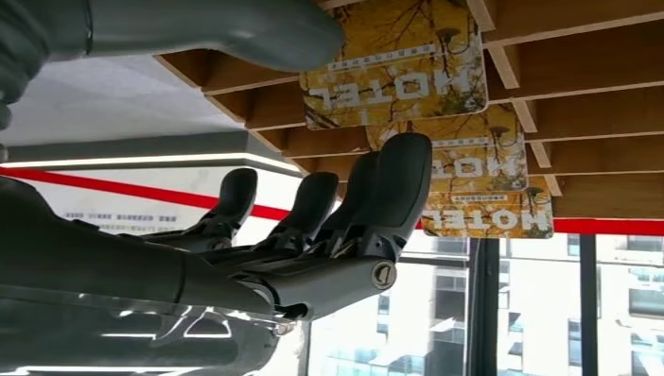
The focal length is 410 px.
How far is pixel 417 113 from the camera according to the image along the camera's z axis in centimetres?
10.7

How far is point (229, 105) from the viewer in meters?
0.130

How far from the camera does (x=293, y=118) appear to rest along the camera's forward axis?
13.2cm

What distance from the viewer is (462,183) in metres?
0.145

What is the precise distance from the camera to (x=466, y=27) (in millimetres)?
94

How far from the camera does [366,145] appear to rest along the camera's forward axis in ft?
0.495

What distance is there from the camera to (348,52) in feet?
0.347
